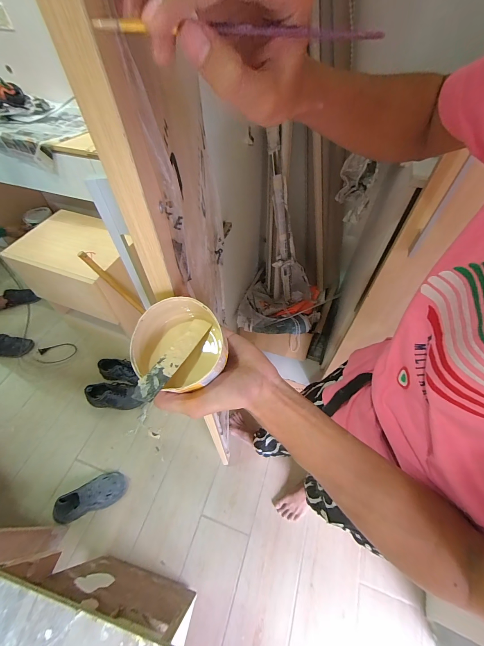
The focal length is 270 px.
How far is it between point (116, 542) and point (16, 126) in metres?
1.77

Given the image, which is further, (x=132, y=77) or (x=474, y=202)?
(x=474, y=202)

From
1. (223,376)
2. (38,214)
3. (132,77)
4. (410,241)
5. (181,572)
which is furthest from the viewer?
(38,214)

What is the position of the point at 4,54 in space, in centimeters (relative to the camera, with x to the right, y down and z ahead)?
(-127.4, -144.2, 145.5)

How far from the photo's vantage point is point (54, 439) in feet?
4.04

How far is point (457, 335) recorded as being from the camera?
26.5 cm

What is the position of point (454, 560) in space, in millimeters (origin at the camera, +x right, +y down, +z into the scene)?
(178, 199, 227)

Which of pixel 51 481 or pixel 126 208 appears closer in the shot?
pixel 126 208

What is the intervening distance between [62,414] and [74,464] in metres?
0.25

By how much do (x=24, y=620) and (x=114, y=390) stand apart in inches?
34.07

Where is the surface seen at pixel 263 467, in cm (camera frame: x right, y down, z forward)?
(9.4, 63.2, 118.6)

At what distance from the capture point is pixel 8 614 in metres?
0.46

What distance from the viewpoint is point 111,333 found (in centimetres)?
141.8

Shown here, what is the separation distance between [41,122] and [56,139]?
26.3cm

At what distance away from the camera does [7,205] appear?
180.1cm

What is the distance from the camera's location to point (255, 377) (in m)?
0.26

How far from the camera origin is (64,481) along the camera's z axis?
44.64 inches

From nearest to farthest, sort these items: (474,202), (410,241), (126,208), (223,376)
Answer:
(126,208) < (223,376) < (474,202) < (410,241)

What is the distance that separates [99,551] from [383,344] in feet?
4.07

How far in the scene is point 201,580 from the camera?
0.93 meters

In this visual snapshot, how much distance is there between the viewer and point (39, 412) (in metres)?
1.29

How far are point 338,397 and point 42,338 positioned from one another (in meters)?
1.67
